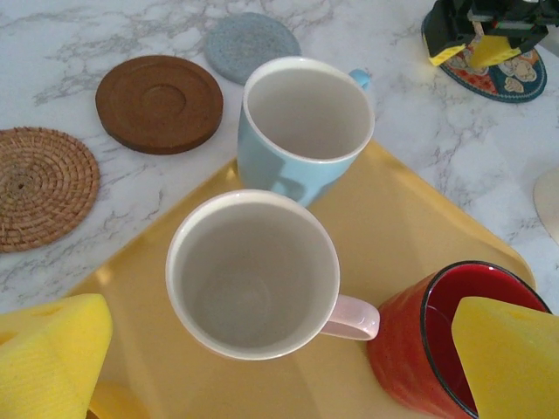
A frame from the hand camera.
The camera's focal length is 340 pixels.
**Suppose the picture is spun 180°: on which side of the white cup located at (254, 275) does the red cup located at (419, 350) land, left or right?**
left

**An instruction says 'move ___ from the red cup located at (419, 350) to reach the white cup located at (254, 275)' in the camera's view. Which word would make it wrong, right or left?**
right

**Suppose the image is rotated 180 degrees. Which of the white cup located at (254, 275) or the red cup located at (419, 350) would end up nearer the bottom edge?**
the white cup

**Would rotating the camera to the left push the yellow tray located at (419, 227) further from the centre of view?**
yes

